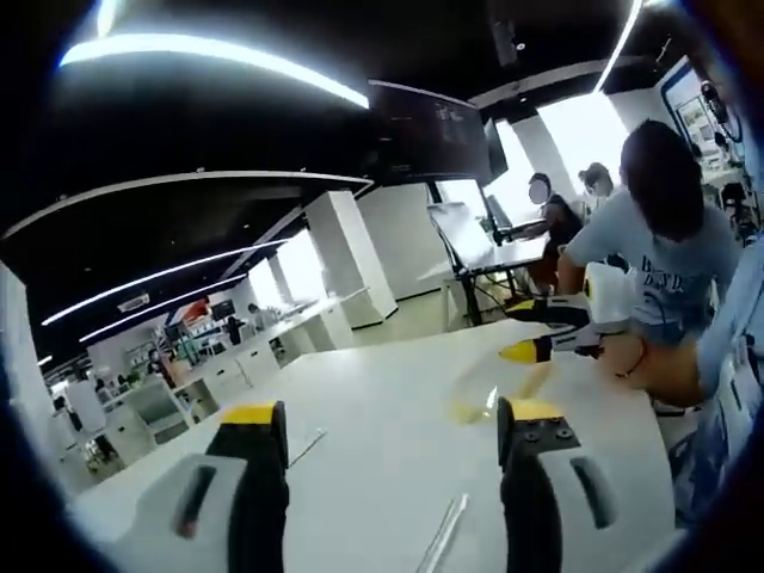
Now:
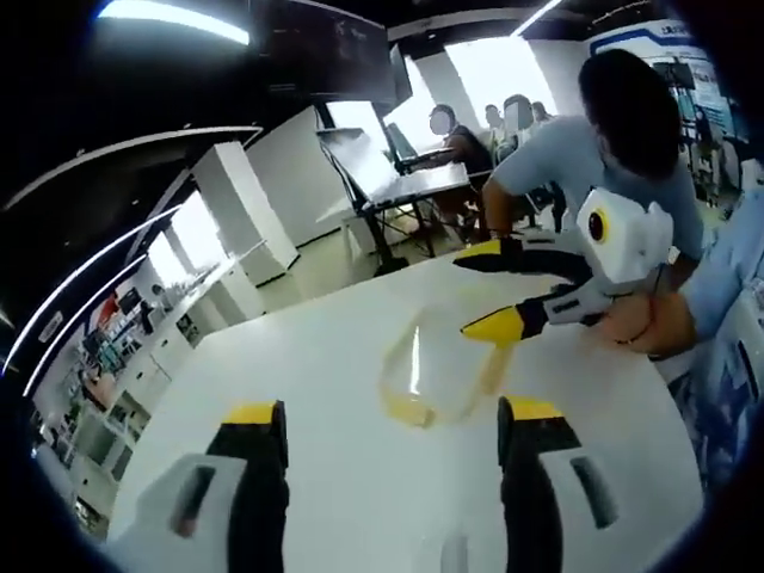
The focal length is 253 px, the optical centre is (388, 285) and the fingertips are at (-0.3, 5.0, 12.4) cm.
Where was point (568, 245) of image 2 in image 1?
[577, 302]
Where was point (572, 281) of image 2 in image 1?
[576, 326]
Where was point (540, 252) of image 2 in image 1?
[556, 304]
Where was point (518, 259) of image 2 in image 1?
[544, 313]
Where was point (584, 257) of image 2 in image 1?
[586, 310]
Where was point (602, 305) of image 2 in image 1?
[592, 339]
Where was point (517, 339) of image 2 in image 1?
[534, 362]
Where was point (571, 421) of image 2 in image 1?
[571, 423]
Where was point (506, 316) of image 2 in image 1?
[526, 345]
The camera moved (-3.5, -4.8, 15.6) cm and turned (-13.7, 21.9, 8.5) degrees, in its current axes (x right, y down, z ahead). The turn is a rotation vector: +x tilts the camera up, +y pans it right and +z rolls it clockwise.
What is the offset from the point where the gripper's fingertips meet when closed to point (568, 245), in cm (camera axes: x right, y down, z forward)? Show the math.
Match in image 1: (577, 302)
Lens distortion: too large to triangulate
Depth by eye ≈ 19.5 cm
Right of the camera ≈ 17.3 cm
Down from the camera ≈ -3.8 cm
From the fingertips = (right, down, depth) − fingertips = (17.3, -3.8, 19.5) − (-0.3, 5.0, 12.4) = (17.6, -8.8, 7.1) cm
Would closing now pinch that exact spot? no
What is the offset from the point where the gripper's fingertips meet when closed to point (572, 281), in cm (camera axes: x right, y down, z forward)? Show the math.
Match in image 1: (576, 326)
Lens distortion: too large to triangulate
Depth by eye ≈ 19.7 cm
Right of the camera ≈ 17.8 cm
Down from the camera ≈ -0.4 cm
From the fingertips = (right, down, depth) − fingertips = (17.8, -0.4, 19.7) − (-0.3, 5.0, 12.4) = (18.1, -5.4, 7.3) cm
Would closing now pinch that exact spot? no
